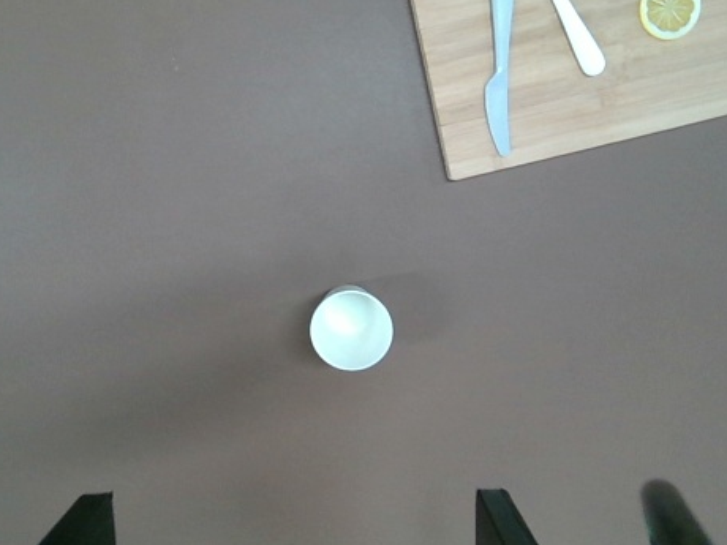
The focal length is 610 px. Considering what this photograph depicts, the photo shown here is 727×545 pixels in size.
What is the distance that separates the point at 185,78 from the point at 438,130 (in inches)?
10.09

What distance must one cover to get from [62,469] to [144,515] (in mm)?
105

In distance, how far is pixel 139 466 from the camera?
66.6 cm

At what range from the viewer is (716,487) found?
2.362ft

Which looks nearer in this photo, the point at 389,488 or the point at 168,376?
the point at 168,376

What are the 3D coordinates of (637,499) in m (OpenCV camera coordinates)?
(0.317, 0.264, 0.716)

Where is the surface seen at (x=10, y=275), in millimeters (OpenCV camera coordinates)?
(-368, 3, 618)

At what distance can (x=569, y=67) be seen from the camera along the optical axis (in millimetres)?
616

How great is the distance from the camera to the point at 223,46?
0.594 meters

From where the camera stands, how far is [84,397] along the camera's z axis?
64.7cm

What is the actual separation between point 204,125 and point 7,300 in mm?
279

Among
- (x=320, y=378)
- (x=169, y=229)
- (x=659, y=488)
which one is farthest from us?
(x=320, y=378)

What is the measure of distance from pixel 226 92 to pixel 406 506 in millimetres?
492

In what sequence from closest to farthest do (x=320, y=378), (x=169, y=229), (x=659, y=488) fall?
(x=659, y=488) < (x=169, y=229) < (x=320, y=378)

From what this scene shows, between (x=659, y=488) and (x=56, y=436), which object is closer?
(x=659, y=488)

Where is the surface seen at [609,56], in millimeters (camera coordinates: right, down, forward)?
(243, -215, 617)

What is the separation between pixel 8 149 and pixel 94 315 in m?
0.187

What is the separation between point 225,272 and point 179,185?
100mm

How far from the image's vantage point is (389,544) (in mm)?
705

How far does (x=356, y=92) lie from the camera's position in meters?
0.612

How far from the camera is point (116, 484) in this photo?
0.668 meters

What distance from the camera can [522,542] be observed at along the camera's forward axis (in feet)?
0.399

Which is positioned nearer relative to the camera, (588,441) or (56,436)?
(56,436)
